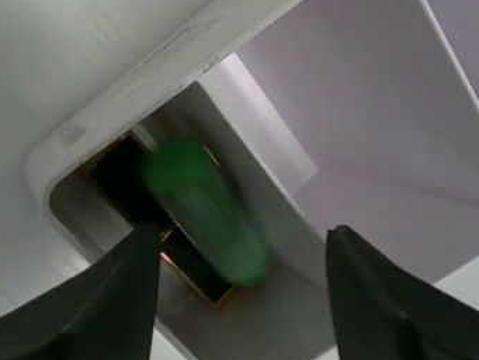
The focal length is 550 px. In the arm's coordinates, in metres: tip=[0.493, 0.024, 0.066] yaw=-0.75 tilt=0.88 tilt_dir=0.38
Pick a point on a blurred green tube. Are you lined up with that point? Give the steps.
Blurred green tube: pixel (211, 217)
Where the gripper would land if lowered vertically: (188, 215)
Gap right in the image ≈ 0.008 m
Gap up in the image ≈ -0.002 m
Image right, in the arm's axes = (cos(yaw), sin(yaw)) = (cos(-0.75), sin(-0.75)) = (0.732, -0.682)
Image up, in the arm's axes = (-sin(yaw), cos(yaw)) = (0.682, 0.732)
Move = gap right × image right + gap up × image up = 0.008 × (0.732, -0.682) + (-0.002) × (0.682, 0.732) = (0.004, -0.007) m
New position = tip + move = (0.493, 0.024) + (0.004, -0.007) = (0.497, 0.017) m
Length of the move = √(0.004² + (-0.007)²) = 0.008 m
Lined up (within 0.02 m)? 0.008 < 0.02, so yes
